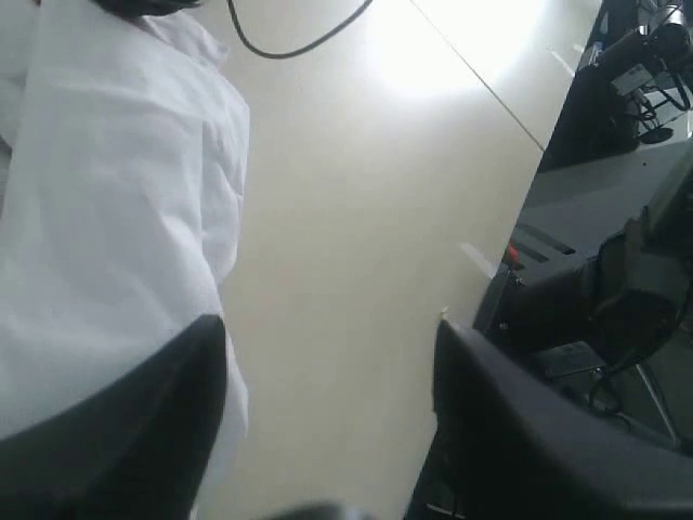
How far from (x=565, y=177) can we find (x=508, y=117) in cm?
58.3

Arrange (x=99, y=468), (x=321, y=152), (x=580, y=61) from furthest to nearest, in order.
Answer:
(x=580, y=61)
(x=321, y=152)
(x=99, y=468)

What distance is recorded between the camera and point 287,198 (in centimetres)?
49.6

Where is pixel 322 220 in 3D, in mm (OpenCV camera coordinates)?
(-21, -14, 507)

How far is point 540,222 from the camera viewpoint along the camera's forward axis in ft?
4.362

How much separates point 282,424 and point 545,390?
1.135 feet

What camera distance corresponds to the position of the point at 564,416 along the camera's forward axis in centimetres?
7.6

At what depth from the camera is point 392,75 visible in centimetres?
68.0

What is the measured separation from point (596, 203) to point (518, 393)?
4.379 feet

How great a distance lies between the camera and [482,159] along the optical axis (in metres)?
0.716

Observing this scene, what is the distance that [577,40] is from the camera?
114.6cm

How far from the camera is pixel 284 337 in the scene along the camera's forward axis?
43.2 cm

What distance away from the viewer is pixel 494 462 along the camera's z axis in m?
0.084

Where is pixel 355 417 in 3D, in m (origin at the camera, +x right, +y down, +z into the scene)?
(0.009, 0.149, 0.438)

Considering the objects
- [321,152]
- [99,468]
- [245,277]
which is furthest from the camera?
[321,152]

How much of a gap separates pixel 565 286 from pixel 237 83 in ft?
1.228

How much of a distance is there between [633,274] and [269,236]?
31.8cm

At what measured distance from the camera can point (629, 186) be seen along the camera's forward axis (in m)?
1.260

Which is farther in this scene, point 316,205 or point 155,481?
point 316,205

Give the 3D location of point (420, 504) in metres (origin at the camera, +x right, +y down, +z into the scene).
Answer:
(0.063, 0.224, 0.448)

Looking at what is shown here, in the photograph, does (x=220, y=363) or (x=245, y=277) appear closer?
(x=220, y=363)

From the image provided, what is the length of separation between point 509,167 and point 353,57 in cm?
27.0

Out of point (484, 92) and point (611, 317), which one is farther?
point (484, 92)
